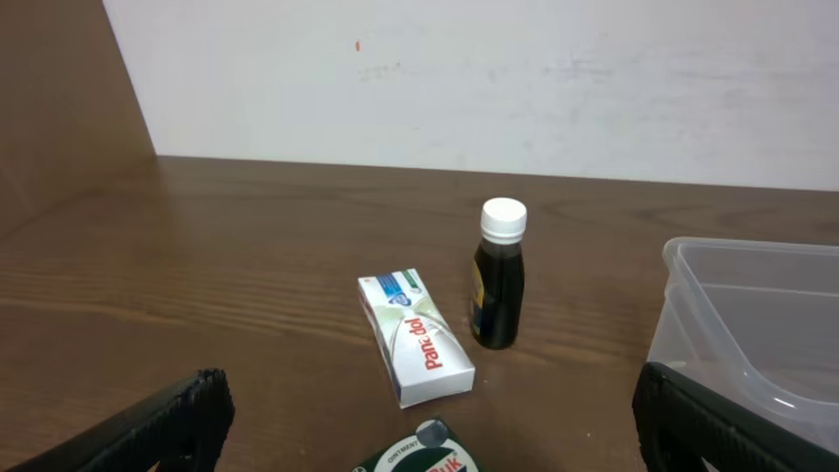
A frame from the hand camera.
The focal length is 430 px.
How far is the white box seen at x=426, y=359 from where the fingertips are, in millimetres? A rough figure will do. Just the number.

188

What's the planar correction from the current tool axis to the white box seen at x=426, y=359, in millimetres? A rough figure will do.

right: 3 and down: 121

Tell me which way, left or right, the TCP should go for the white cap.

right

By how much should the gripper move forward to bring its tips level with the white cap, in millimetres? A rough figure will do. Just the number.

185

